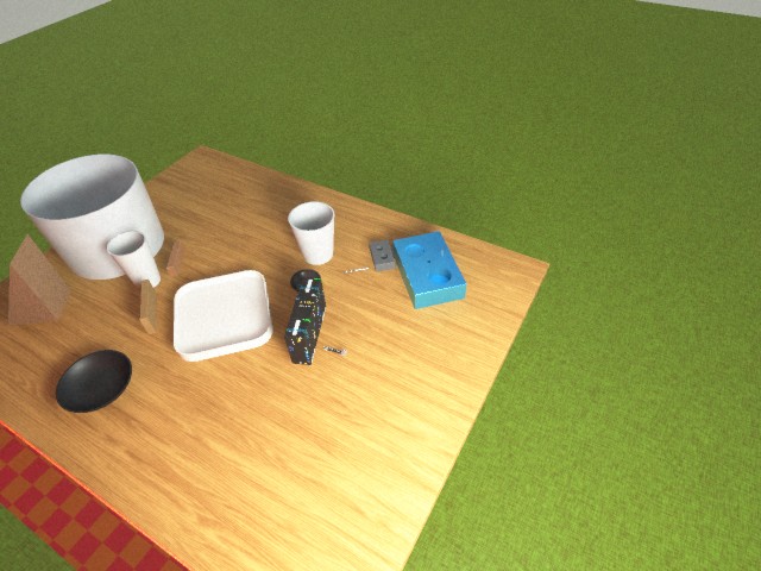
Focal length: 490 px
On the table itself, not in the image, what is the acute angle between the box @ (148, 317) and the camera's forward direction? 15 degrees
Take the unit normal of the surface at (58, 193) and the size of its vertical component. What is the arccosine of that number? 89 degrees
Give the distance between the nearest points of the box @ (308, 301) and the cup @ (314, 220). 98 mm
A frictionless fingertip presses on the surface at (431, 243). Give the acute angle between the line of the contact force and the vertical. 0 degrees
